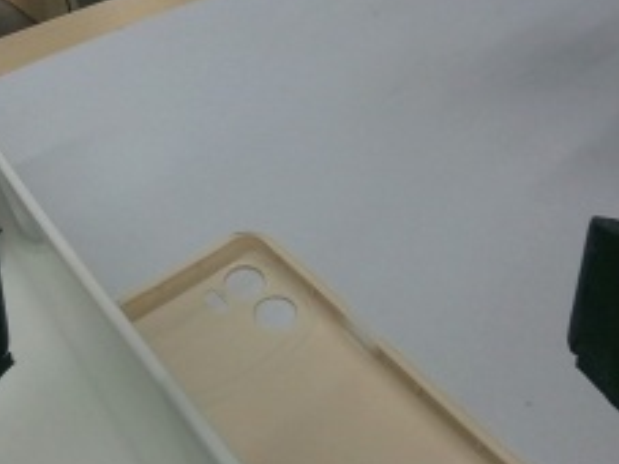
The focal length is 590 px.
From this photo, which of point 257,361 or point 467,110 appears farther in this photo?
point 467,110

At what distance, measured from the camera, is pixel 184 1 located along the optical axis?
0.502m

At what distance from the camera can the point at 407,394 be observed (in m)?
0.228

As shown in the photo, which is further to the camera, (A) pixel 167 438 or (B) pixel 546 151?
(B) pixel 546 151

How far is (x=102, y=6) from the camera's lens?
1.625 ft

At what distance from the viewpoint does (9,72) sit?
41.6cm

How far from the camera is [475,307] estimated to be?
0.260 m

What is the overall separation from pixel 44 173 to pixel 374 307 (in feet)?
0.616

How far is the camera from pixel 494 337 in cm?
25.0

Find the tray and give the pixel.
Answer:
(64, 342)

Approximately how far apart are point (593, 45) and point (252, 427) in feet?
1.171

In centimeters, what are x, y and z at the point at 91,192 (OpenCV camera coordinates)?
(-11.4, -2.0, 29.7)

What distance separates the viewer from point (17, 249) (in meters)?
0.252

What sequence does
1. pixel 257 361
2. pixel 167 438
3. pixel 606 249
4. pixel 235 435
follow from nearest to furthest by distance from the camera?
pixel 606 249 → pixel 167 438 → pixel 235 435 → pixel 257 361

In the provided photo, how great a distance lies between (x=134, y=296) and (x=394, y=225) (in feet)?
0.414

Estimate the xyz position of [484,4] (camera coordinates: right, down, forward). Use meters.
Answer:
(0.133, -0.176, 0.464)

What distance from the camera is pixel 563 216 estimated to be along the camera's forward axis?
302 millimetres

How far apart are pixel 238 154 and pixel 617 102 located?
232mm
